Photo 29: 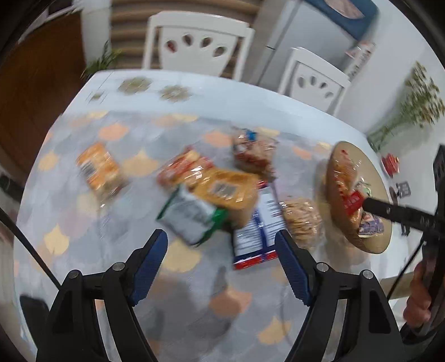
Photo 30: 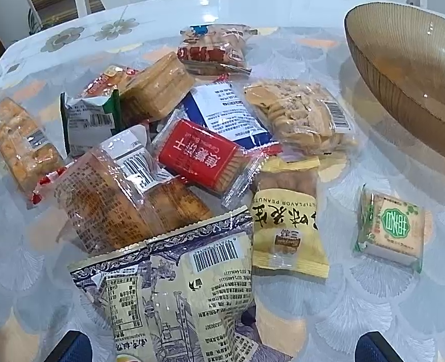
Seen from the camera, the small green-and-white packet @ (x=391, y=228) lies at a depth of 197 mm.
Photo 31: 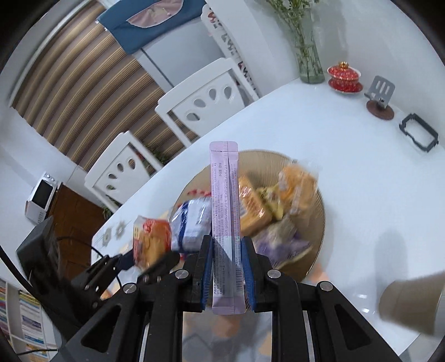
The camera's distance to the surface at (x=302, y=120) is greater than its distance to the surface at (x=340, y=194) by 126 mm.
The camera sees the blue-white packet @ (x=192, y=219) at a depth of 249 mm.
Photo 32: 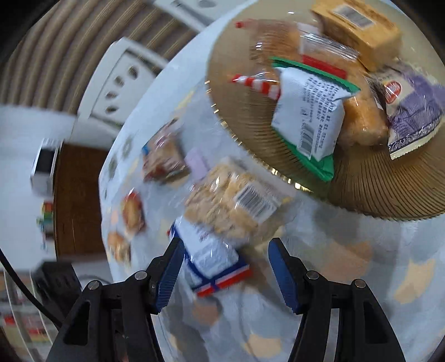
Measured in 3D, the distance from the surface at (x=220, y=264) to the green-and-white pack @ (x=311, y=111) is 156 mm.
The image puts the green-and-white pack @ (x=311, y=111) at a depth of 80 mm.
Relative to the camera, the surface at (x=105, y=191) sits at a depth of 487 mm.
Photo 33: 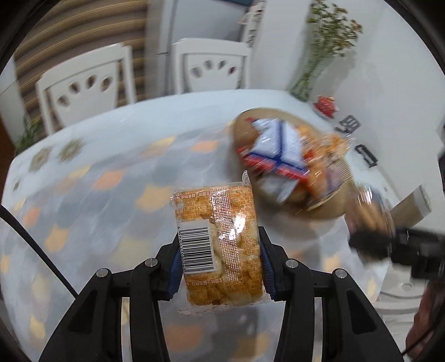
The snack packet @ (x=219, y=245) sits 85 mm from the camera.
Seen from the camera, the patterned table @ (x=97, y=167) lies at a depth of 264 mm.
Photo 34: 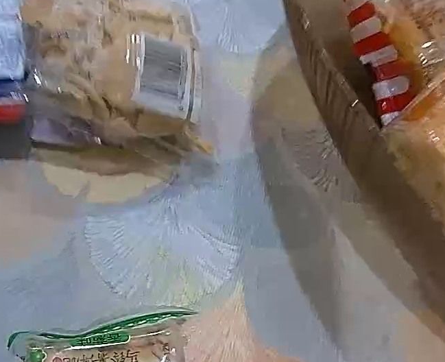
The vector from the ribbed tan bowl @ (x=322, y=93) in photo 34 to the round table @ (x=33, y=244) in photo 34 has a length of 111 mm.
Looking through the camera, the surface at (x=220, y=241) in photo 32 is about 166 mm away.
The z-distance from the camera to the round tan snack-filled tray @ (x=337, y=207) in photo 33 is 241 mm.
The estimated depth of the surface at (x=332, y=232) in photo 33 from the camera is 275 mm.
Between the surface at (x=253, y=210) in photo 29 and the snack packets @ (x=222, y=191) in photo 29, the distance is 47 mm.
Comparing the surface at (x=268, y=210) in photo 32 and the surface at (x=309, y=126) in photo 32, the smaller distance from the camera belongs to the surface at (x=309, y=126) in photo 32.
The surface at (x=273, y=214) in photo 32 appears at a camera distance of 159 mm.
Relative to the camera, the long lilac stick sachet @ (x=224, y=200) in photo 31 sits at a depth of 121 mm.
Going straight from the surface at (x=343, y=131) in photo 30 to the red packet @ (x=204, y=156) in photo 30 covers 110 mm.
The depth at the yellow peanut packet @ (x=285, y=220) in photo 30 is 194 mm.
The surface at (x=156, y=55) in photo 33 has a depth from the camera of 740 mm.
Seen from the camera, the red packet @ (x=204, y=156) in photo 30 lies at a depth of 219 mm.
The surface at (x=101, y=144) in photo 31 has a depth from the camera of 1380 mm.
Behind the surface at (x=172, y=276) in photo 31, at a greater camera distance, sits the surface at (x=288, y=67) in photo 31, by 385 mm.
